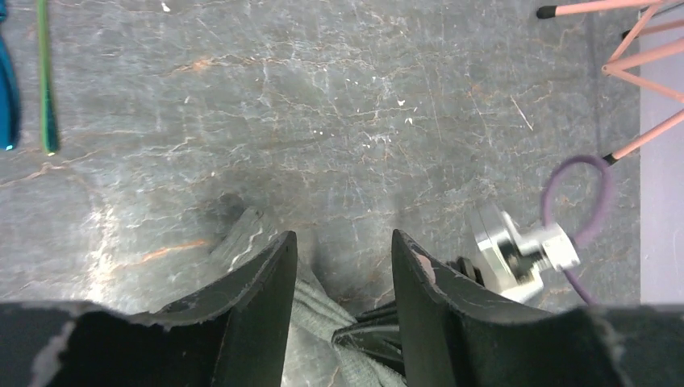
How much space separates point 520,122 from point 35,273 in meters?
0.602

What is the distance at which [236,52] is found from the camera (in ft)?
1.131

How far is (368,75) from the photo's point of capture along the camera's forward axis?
414 millimetres

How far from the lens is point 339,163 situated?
0.391 meters

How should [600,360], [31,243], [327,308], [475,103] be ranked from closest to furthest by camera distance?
1. [600,360]
2. [31,243]
3. [327,308]
4. [475,103]

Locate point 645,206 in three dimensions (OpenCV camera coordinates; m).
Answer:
(0.610, 0.025, 0.706)

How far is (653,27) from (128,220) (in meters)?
1.021

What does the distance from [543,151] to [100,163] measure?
0.591 metres

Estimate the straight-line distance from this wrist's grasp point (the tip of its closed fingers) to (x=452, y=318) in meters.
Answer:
0.088

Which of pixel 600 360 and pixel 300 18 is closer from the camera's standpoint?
pixel 600 360

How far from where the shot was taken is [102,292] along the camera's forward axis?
0.285 metres

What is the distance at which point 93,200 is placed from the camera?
0.286 meters

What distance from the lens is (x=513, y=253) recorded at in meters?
0.227

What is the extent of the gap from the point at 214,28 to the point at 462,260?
0.315m

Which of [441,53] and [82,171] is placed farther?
[441,53]

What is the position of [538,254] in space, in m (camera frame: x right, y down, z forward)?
(0.123, 0.038, 0.223)

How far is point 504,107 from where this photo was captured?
0.523 m

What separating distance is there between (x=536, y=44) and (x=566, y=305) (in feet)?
1.418

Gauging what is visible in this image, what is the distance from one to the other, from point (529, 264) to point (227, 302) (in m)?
0.210

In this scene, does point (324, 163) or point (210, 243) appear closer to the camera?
point (210, 243)

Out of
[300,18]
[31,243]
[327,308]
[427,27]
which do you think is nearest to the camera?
[31,243]

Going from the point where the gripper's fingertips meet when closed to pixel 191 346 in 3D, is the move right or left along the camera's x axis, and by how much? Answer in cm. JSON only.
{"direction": "left", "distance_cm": 2.0}

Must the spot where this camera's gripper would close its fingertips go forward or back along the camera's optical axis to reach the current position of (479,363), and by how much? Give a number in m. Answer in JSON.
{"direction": "back", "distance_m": 0.096}

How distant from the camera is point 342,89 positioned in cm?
39.7

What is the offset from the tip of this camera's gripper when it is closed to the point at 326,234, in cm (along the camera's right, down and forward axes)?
(-2.1, 2.4, 23.0)

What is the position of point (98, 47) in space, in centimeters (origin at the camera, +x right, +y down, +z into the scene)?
(-21.0, -12.4, 29.2)

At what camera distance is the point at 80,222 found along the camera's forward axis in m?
0.281
